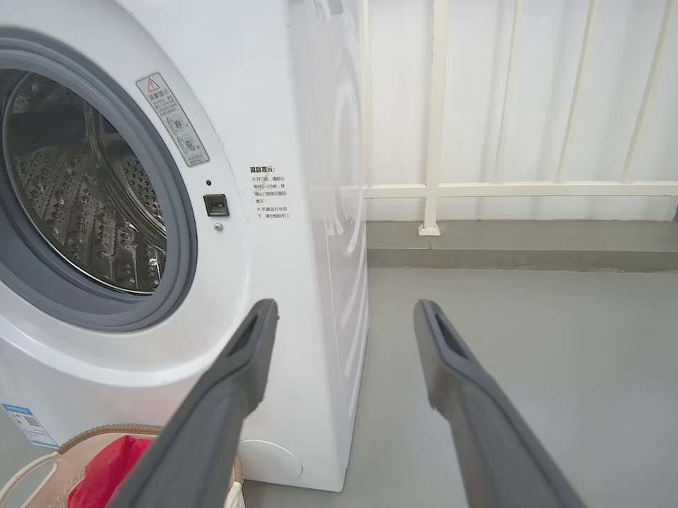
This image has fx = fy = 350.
Give me the range from the camera to the point at (651,197). [centimetres] Answer in JSON. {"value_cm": 119.3}
Does the point at (351,240) lie beyond 40 cm of the camera? Answer in JSON. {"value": true}
Report the depth value at the point at (600,369). [centimetres] Answer in JSON. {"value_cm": 72.1}
How far back from the lens is the point at (587,436)? [centimetres] Answer in JSON. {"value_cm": 58.0}
